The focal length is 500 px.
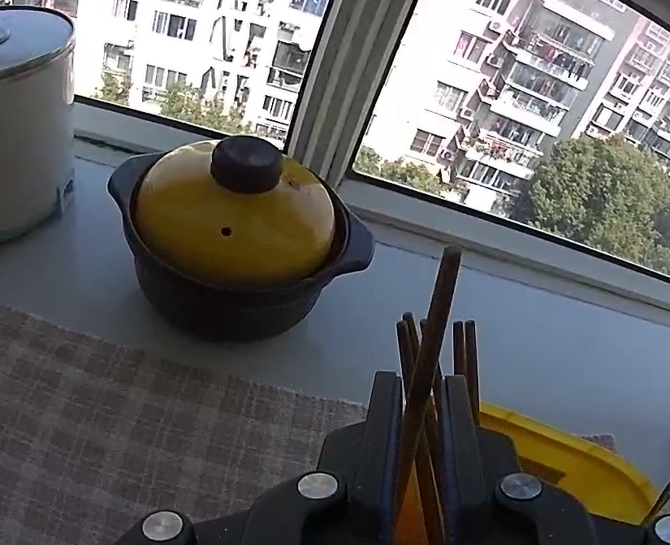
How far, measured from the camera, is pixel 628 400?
427mm

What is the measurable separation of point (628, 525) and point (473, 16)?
1.443ft

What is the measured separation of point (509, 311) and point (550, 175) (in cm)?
15.9

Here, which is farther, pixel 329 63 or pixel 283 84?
pixel 283 84

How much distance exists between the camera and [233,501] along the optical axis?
10.79 inches

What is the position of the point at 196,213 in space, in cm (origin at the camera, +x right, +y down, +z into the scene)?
(-8.9, -3.7, 31.0)

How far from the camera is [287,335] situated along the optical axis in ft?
1.25

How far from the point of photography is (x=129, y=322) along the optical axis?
347mm

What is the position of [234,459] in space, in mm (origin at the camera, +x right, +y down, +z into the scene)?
(-66, 116, 294)

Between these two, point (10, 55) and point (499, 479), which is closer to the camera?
point (499, 479)

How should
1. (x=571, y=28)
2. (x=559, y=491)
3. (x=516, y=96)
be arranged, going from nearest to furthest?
(x=559, y=491), (x=571, y=28), (x=516, y=96)

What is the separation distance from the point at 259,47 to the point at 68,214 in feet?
0.77

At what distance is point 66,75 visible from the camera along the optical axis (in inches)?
13.20

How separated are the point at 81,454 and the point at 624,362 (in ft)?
1.67

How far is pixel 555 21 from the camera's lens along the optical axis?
1.274ft

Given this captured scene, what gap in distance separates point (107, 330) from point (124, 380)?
45 mm

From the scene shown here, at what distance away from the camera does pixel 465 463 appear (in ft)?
0.27

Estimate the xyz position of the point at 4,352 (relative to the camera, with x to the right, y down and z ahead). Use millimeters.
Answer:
(-234, 56, 291)

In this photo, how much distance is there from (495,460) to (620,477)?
0.520 feet

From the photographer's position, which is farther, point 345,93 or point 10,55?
point 345,93

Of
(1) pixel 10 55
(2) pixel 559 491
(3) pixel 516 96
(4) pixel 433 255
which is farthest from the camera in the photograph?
(4) pixel 433 255

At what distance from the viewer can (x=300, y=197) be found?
0.35 meters

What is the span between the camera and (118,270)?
1.243 ft
